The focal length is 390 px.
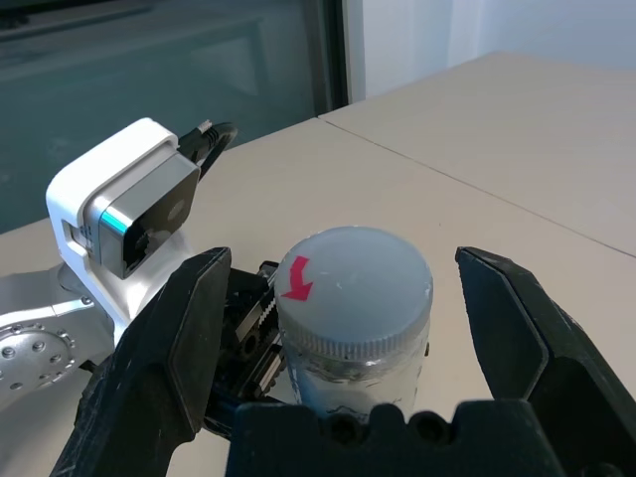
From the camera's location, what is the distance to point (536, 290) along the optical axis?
9.1 cm

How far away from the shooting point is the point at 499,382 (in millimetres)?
94

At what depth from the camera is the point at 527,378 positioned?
0.269 feet

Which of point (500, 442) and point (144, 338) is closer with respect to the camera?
point (500, 442)

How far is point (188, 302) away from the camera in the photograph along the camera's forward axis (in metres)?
0.091

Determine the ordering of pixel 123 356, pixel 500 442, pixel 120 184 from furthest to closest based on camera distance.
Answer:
pixel 120 184, pixel 123 356, pixel 500 442

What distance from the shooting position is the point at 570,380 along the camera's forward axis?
7.4 cm

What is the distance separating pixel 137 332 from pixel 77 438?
23mm

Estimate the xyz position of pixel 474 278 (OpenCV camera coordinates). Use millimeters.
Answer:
(46, 11, 109)

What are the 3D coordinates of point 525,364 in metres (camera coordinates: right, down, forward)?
(0.046, 0.027, 0.083)

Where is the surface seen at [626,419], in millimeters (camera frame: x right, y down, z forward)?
(52, 30, 64)

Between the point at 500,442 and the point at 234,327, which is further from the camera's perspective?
the point at 234,327

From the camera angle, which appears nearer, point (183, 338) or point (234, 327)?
point (183, 338)

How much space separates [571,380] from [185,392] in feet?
0.251

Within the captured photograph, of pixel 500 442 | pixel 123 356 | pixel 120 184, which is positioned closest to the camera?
pixel 500 442

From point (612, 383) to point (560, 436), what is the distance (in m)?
0.015

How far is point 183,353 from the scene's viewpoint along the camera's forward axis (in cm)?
8.2

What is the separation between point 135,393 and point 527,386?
7.8cm

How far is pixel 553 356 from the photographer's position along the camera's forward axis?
75 millimetres

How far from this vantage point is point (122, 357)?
0.077 meters

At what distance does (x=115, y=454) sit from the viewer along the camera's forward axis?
63 mm

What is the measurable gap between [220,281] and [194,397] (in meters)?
0.035
